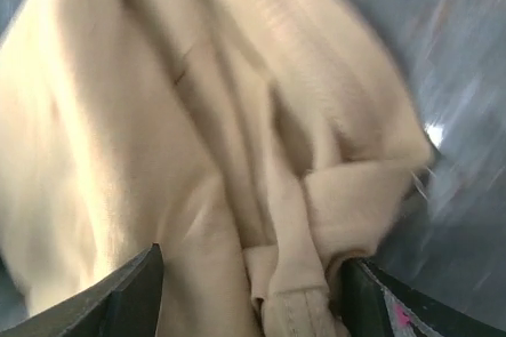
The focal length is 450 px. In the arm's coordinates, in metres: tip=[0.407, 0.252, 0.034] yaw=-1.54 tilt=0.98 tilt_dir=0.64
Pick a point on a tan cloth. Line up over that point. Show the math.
Tan cloth: pixel (221, 117)
Where the gripper would land: (250, 260)
Error right in the image: about -0.017 m
Error up in the image: about 0.049 m
Image right, in the arm's axes = (cos(yaw), sin(yaw)) = (cos(-1.54), sin(-1.54)) = (0.031, -1.000)
Image up, in the arm's axes = (-sin(yaw), cos(yaw)) = (1.000, 0.031)
Move = error right * image right + error up * image up = -0.017 * (0.031, -1.000) + 0.049 * (1.000, 0.031) = (0.048, 0.019) m
New position = tip + move = (0.407, 0.252) + (0.048, 0.019) = (0.455, 0.271) m
Length of the move = sqrt(0.048^2 + 0.019^2) = 0.052 m
Lined up to begin with (within 0.02 m)? 0.052 >= 0.02, so no
